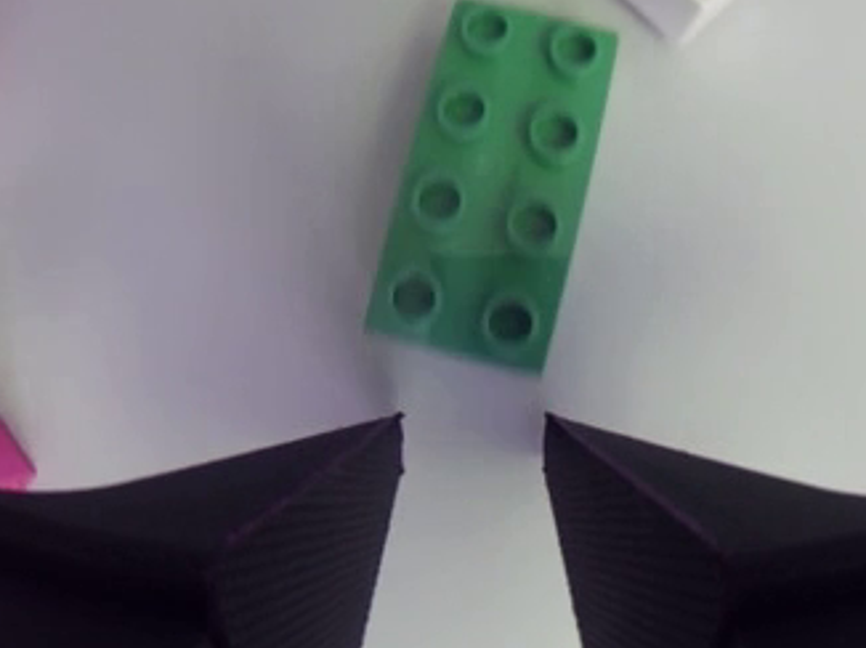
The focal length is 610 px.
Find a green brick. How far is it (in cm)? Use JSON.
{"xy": [498, 181], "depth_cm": 10.0}
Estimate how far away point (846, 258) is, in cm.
11.8
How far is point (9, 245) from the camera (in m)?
0.123
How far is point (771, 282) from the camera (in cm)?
11.8
